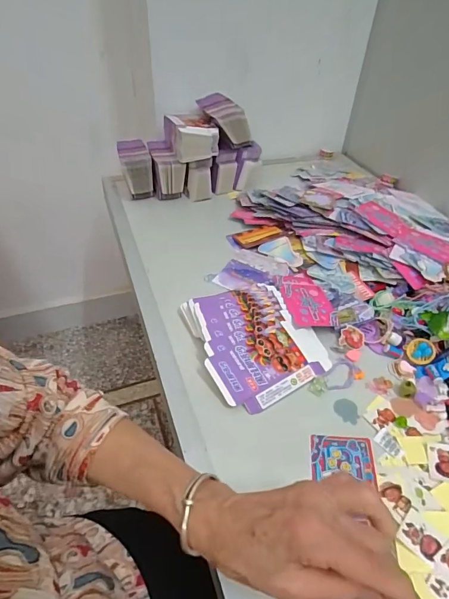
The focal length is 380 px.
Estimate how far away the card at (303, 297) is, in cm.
55.9
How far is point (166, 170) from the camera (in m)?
0.776
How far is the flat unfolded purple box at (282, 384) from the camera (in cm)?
47.3
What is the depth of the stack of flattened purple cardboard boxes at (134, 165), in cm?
78.7
